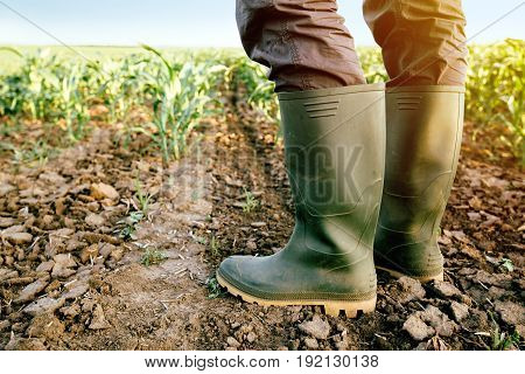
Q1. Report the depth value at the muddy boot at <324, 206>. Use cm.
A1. 130.0 cm from the camera.

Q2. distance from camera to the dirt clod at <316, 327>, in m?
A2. It's about 1.308 m away.

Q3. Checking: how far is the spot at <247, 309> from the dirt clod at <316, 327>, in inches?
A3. Around 5.7 in, point to point.

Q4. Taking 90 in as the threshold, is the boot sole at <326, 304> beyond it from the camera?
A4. No.

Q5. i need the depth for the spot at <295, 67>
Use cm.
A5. 124.7 cm.

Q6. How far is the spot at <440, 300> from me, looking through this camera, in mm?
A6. Roughly 1403 mm.

